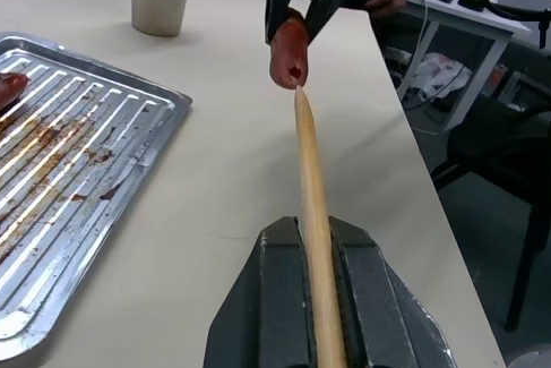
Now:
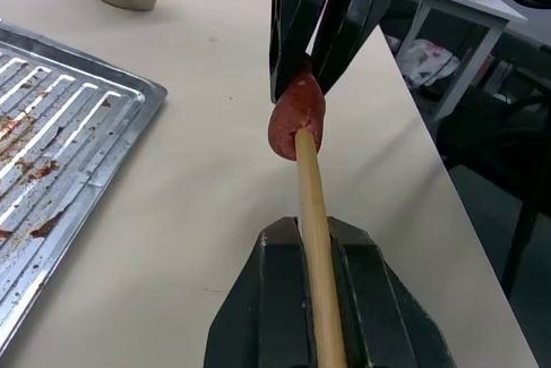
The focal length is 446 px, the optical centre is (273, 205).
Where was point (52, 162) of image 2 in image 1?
[109, 151]
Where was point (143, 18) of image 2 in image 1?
[171, 42]
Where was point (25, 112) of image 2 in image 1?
[87, 116]
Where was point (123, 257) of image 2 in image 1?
[164, 215]
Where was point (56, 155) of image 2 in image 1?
[111, 147]
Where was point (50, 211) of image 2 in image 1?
[111, 183]
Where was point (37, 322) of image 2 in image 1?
[109, 251]
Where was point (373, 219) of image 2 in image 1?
[357, 195]
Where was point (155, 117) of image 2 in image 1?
[184, 119]
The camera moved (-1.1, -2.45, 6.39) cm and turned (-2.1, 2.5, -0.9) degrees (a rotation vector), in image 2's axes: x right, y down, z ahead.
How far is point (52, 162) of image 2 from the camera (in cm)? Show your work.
Match in image 1: (109, 151)
Lens distortion: small
Without the rotation = (109, 151) rotated by (2.1, -2.5, 0.9) degrees = (87, 130)
Shift in x = 87 − 52 = 35 px
Pixels from centre = 87 − 273 = -186 px
Depth = (focal length × move right − pixels from centre × move ahead) / shift = (446 × (-1.1) − (-186) × 6.39) / 35 = (-490.6 − (-1188.54)) / 35 = 697.94 / 35 = 19.9 cm
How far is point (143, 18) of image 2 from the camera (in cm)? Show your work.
Match in image 1: (171, 42)
Lens distortion: small
Without the rotation = (171, 42) rotated by (2.1, -2.5, 0.9) degrees = (151, 19)
Shift in x = 151 − 143 = 8 px, too small to triangulate
Depth ≈ 35.2 cm
